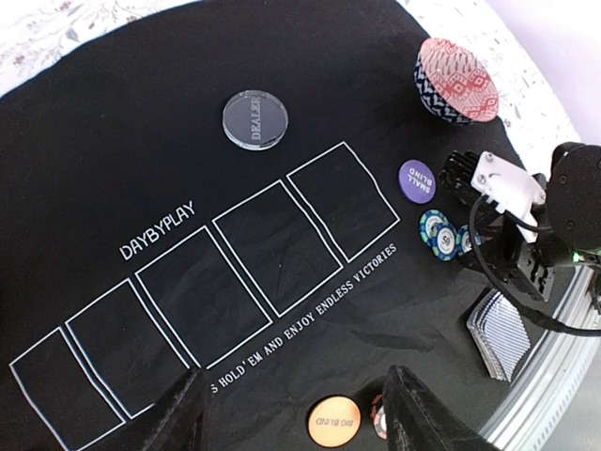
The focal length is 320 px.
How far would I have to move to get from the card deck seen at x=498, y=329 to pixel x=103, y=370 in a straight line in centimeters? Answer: 37.7 centimeters
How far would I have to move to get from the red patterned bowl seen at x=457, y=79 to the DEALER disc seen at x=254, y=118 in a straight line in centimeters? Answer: 27.0 centimeters
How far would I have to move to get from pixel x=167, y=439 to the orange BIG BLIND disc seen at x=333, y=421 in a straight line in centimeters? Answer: 22.5 centimeters
